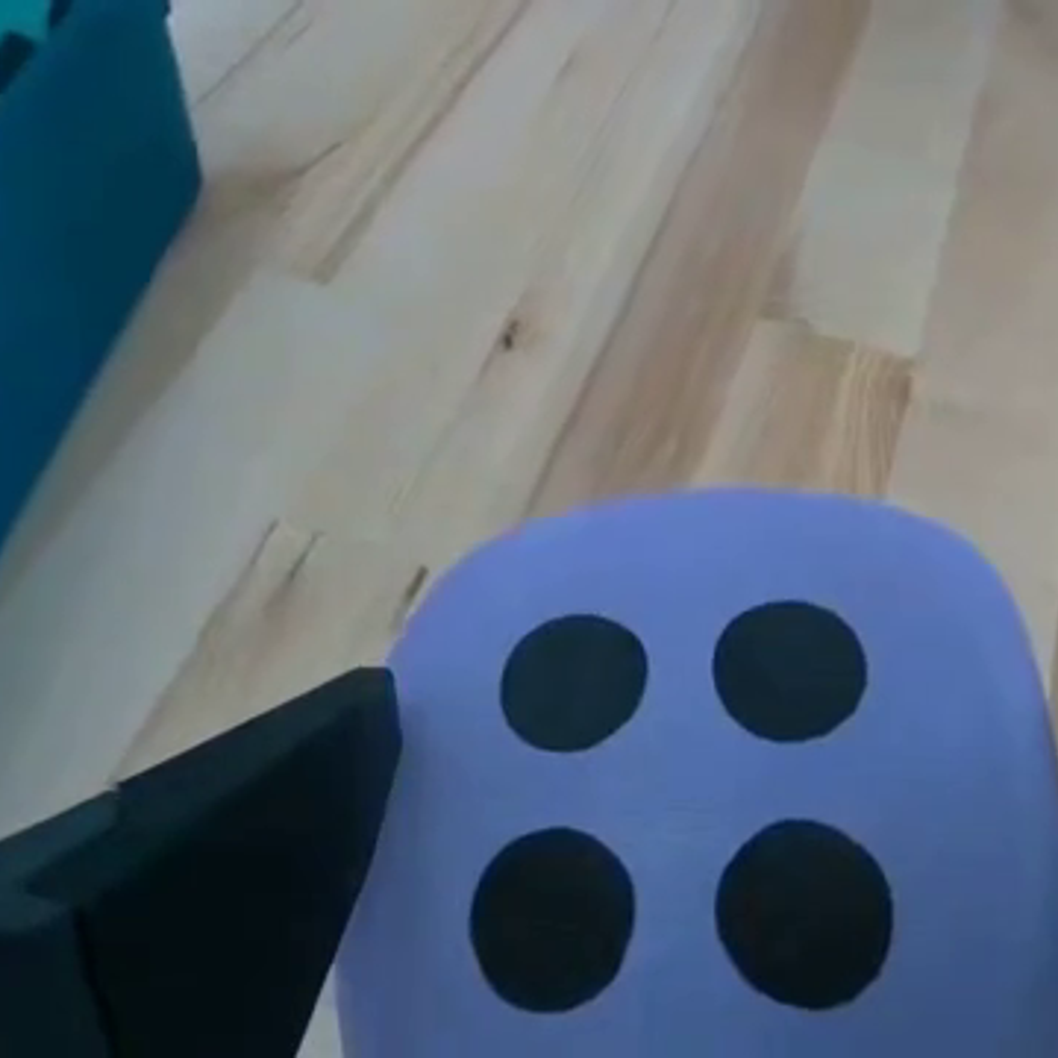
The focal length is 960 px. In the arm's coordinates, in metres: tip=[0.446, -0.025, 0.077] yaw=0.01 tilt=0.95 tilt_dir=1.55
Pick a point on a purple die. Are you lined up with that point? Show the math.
Purple die: pixel (721, 856)
Where the gripper would land, going straight down: (761, 703)
Offset right in the image ≈ -0.005 m
Offset up in the image ≈ -0.019 m
Image right, in the arm's axes = (cos(yaw), sin(yaw)) = (cos(0.01), sin(0.01)) = (1.000, 0.010)
Image up, in the arm's axes = (-sin(yaw), cos(yaw)) = (-0.010, 1.000)
Move = offset right × image right + offset up × image up = -0.005 × (1.000, 0.010) + (-0.019) × (-0.010, 1.000) = (-0.005, -0.019) m
New position = tip + move = (0.446, -0.025) + (-0.005, -0.019) = (0.441, -0.044) m
Length of the move = √((-0.005)² + (-0.019)²) = 0.01965 m
Lined up (within 0.02 m)? 0.01965 < 0.02, so yes
